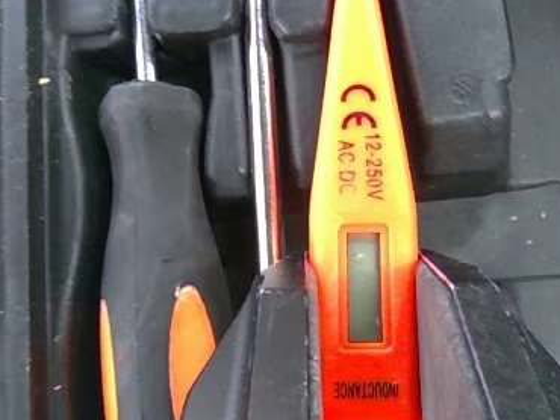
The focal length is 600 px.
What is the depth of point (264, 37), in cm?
11.1
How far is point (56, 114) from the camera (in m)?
0.11
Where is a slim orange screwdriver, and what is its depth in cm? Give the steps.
Location: (362, 201)
Endpoints: (311, 232), (417, 229)
Span in the image = √((417 - 311)² + (232 - 229)²) = 106 px
Physical span ≈ 1.7 cm
Depth = focal length × physical span / span in the image = 600 × 1.7 / 106 = 9.6 cm
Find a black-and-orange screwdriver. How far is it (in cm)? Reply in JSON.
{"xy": [167, 310], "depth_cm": 9.9}
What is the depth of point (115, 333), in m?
0.10
